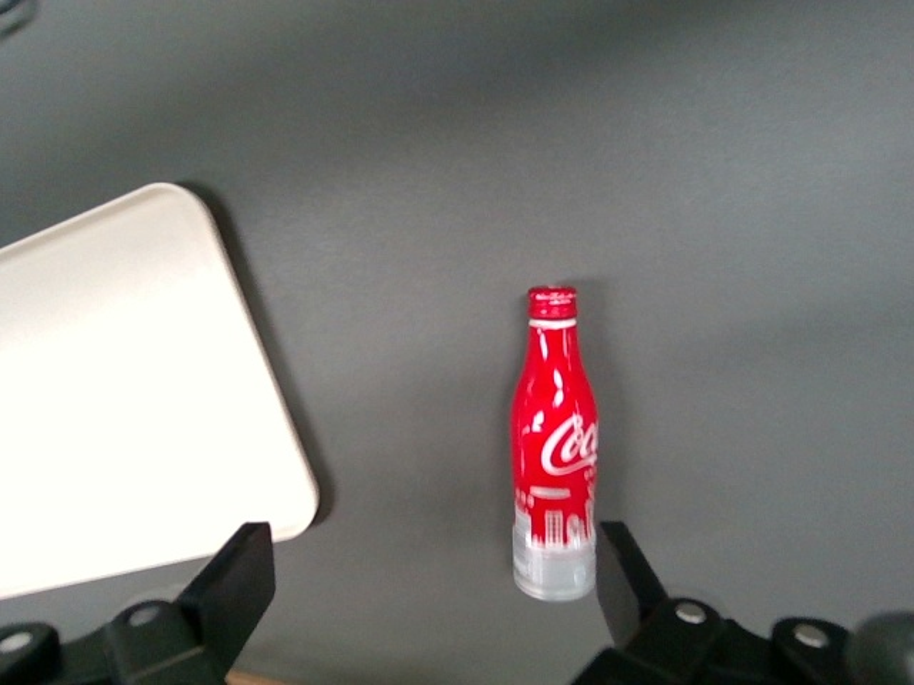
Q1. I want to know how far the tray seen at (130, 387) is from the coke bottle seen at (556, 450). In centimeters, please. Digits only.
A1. 31.6

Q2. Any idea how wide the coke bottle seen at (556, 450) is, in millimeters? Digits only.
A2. 48

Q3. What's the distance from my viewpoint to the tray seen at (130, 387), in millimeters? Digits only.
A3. 404

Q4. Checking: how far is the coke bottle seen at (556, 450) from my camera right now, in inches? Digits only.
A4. 11.7

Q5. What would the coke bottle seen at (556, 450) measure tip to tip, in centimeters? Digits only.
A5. 18.2

